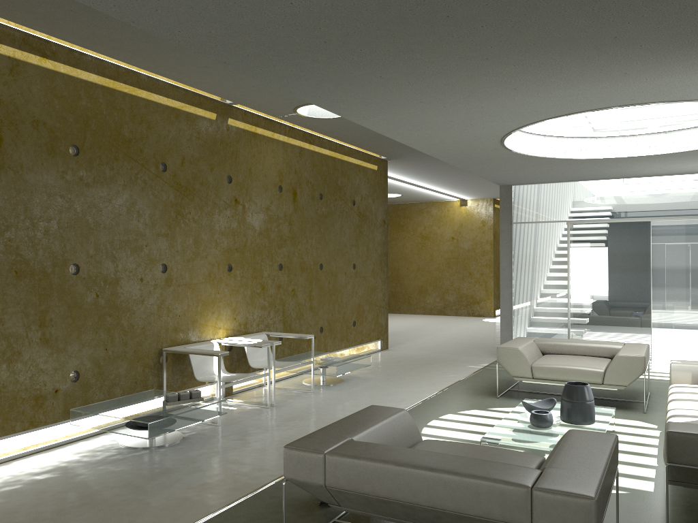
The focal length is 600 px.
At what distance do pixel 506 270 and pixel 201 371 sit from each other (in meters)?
5.23

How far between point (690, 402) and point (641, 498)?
3.77ft

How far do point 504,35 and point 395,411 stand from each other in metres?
2.26

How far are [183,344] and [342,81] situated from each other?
3415 mm

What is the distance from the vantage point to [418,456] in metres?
2.83

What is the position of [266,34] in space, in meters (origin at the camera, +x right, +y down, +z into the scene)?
(-0.43, -1.20, 3.19)

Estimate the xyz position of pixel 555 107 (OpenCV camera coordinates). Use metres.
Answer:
(1.60, -1.20, 4.70)

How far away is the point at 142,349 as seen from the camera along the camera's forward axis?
5.71 m

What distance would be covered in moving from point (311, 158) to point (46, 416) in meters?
4.83

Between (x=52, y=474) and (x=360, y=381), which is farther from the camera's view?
(x=360, y=381)

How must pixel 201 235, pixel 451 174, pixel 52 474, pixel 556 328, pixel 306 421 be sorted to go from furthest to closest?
pixel 451 174, pixel 556 328, pixel 201 235, pixel 306 421, pixel 52 474

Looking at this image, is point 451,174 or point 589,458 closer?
point 589,458

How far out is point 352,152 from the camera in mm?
9433

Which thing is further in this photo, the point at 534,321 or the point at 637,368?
the point at 534,321

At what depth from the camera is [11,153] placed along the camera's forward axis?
4.60 metres

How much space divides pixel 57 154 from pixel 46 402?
2.01 metres

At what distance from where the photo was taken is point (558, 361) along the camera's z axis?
6.50 meters

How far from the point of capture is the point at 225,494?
12.8ft

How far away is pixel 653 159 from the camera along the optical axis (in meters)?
7.04

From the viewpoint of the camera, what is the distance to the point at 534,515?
2.45 m

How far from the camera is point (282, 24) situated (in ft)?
10.1

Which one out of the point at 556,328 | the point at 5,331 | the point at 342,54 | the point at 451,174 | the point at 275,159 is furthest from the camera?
the point at 451,174

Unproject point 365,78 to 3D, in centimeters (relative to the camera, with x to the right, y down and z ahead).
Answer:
(11, -120, 396)
